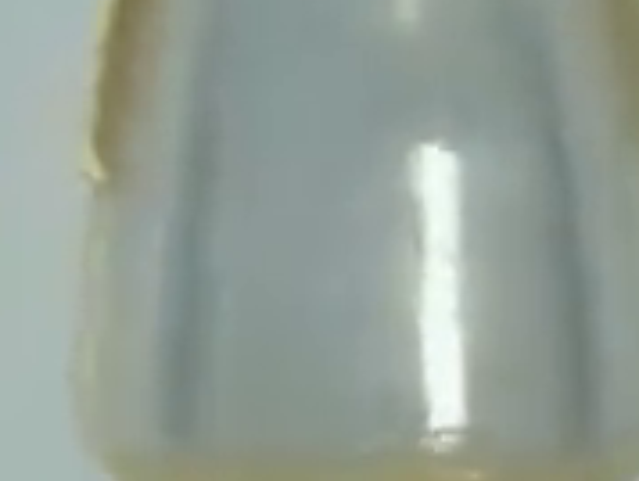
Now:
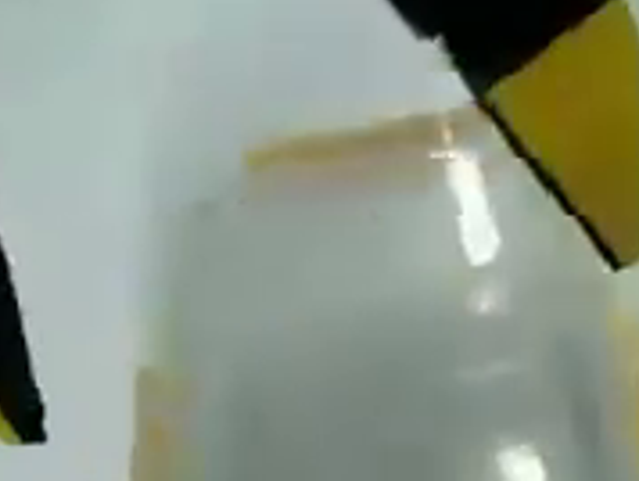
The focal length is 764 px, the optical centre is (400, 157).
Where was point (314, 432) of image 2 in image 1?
[287, 110]
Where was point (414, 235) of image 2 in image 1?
out of view
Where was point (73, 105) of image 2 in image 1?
out of view
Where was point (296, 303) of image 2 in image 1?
out of view
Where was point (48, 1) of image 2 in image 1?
out of view
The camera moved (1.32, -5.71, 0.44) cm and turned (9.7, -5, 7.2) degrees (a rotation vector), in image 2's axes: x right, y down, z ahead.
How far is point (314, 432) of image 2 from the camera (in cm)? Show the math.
In image 1: (287, 110)
Lens distortion: too large to triangulate
Estimated depth ≈ 22.3 cm
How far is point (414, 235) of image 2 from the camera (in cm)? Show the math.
In image 1: out of view, so can't triangulate
Estimated depth ≈ 26.2 cm
